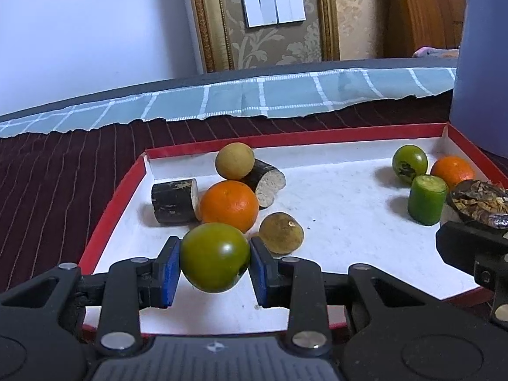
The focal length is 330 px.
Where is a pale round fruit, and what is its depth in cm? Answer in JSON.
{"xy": [235, 161], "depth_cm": 24.6}
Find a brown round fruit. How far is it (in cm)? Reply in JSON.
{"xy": [281, 233], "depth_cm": 21.0}
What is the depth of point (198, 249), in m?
0.137
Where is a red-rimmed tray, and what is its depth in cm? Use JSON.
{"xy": [113, 220], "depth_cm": 24.3}
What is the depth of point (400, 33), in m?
0.876
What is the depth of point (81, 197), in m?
0.324
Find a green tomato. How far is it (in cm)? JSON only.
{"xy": [215, 256], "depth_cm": 13.4}
